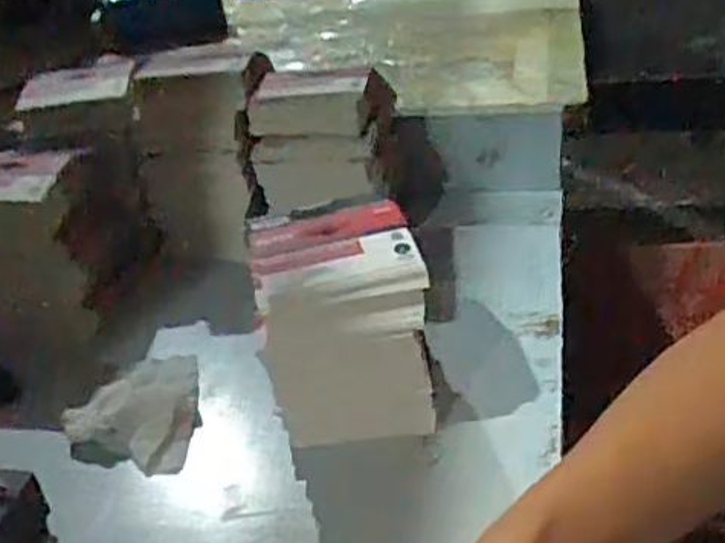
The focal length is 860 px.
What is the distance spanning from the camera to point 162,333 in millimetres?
709

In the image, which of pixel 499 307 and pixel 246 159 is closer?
pixel 499 307

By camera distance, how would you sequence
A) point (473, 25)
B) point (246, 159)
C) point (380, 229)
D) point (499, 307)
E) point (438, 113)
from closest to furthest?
point (380, 229) → point (499, 307) → point (246, 159) → point (438, 113) → point (473, 25)

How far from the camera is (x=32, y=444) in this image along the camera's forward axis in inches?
23.49

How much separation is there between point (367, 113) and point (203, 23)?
19.89 inches

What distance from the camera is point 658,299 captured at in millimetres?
939

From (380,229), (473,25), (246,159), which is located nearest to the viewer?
(380,229)

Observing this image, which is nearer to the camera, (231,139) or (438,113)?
(231,139)

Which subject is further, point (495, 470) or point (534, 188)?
point (534, 188)

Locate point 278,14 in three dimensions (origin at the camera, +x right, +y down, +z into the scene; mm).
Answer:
(-114, -348, 1183)

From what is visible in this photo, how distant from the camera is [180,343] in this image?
0.691 m

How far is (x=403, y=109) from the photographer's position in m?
0.842

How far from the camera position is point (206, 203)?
2.558 ft

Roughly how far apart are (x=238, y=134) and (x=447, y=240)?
0.211 metres

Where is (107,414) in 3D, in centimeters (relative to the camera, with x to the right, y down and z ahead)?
(-18.4, 10.3, 61.0)

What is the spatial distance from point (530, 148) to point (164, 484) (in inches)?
19.78

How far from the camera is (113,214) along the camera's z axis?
2.512ft

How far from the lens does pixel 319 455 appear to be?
579 millimetres

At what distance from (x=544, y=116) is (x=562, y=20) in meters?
0.311

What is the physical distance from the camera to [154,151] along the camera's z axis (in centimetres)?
75.3

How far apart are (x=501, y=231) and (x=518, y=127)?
120mm

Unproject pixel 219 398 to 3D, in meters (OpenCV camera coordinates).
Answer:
(-0.105, 0.094, 0.623)

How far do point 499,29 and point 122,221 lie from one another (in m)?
0.582
